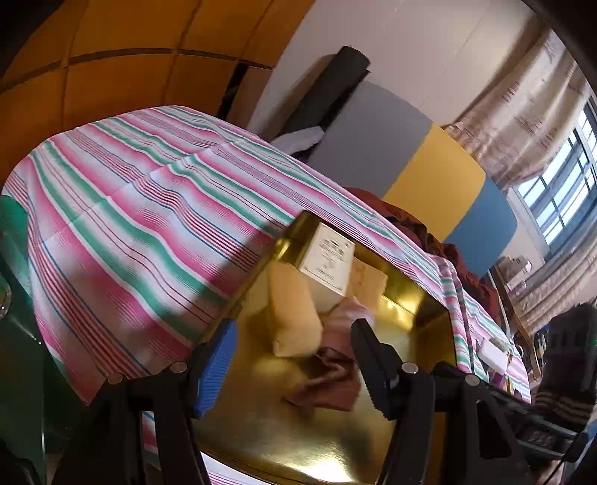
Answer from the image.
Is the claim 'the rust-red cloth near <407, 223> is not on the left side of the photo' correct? Yes
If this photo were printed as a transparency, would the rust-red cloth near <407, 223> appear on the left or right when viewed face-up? Right
